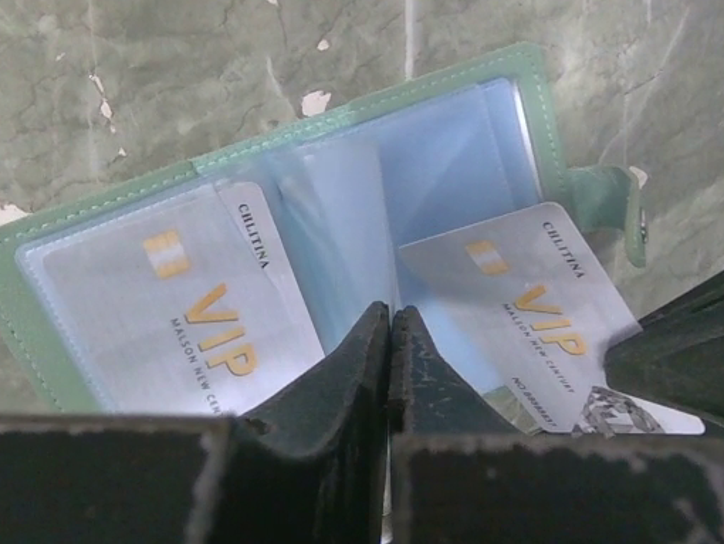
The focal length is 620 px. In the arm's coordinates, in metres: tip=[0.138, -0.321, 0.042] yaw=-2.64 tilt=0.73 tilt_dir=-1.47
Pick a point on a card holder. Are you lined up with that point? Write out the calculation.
Card holder: at (428, 158)
Going straight down, the gripper lands at: (368, 286)
Error right in the image: about 0.016 m
Error up in the image: about 0.036 m
Image right, in the arm's axes = (cos(yaw), sin(yaw)) = (cos(-2.64), sin(-2.64)) = (-0.877, -0.481)
Image up, in the arm's axes = (-sin(yaw), cos(yaw)) = (0.481, -0.877)
Move = error right * image right + error up * image up = 0.016 * (-0.877, -0.481) + 0.036 * (0.481, -0.877) = (0.003, -0.039) m
Target = tip + move = (0.138, -0.321) + (0.003, -0.039) = (0.141, -0.360) m
Length of the move = sqrt(0.003^2 + (-0.039)^2) = 0.039 m
Lined up (within 0.02 m)? 0.039 >= 0.02, so no
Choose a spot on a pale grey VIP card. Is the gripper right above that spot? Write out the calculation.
Pale grey VIP card: at (156, 286)
Going straight down, the gripper lands at: (368, 286)
Error right in the image: about -0.055 m
Error up in the image: about 0.005 m
Image right, in the arm's axes = (cos(yaw), sin(yaw)) = (cos(-2.64), sin(-2.64)) = (-0.877, -0.481)
Image up, in the arm's axes = (-sin(yaw), cos(yaw)) = (0.481, -0.877)
Move = error right * image right + error up * image up = -0.055 * (-0.877, -0.481) + 0.005 * (0.481, -0.877) = (0.051, 0.022) m
Target = tip + move = (0.138, -0.321) + (0.051, 0.022) = (0.189, -0.299) m
Length of the move = sqrt(0.051^2 + 0.022^2) = 0.056 m
Lined up (within 0.02 m)? 0.056 >= 0.02, so no
